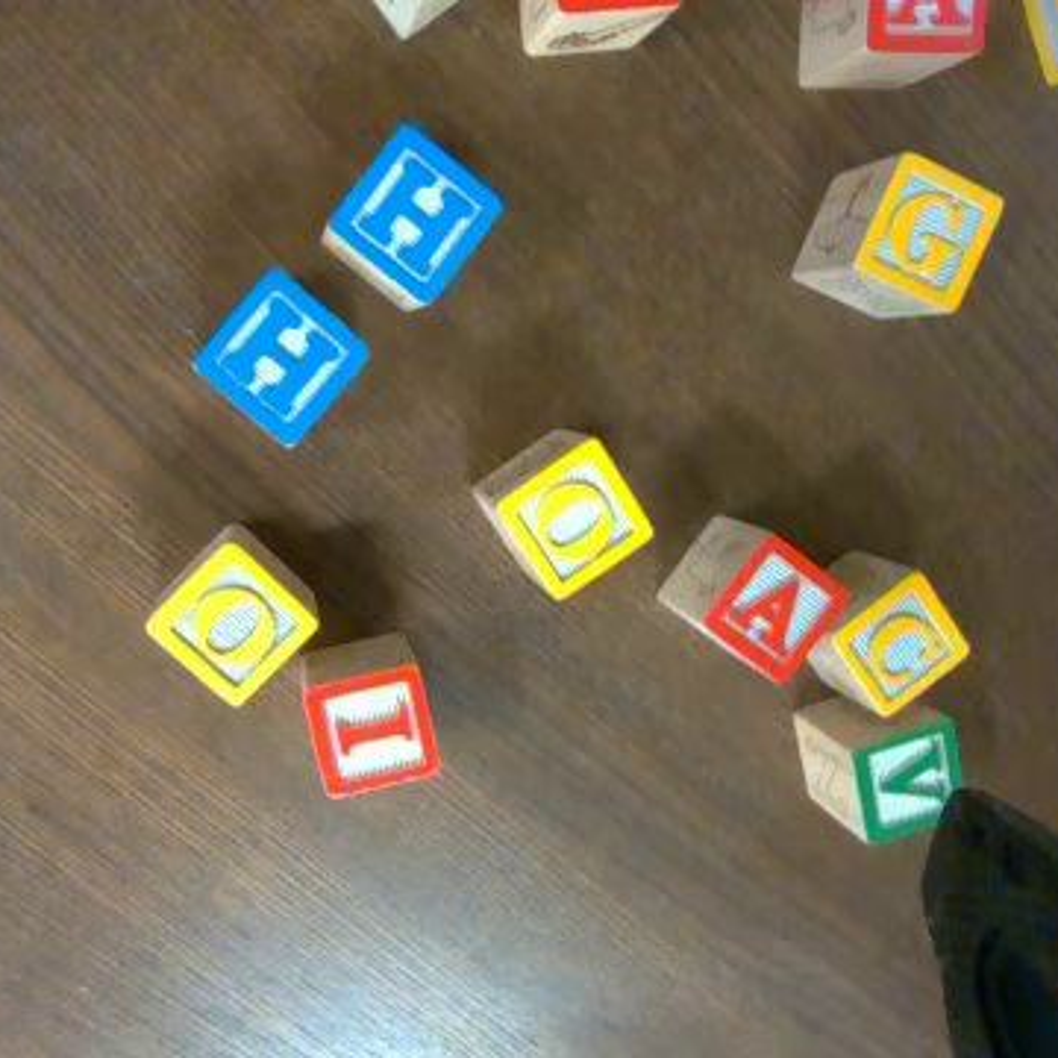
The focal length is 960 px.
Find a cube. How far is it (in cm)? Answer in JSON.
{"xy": [903, 230], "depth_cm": 23.2}
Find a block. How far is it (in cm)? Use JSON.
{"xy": [556, 501], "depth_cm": 23.4}
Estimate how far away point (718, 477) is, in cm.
26.9
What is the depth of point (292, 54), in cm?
23.9
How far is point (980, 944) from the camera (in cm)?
8.1
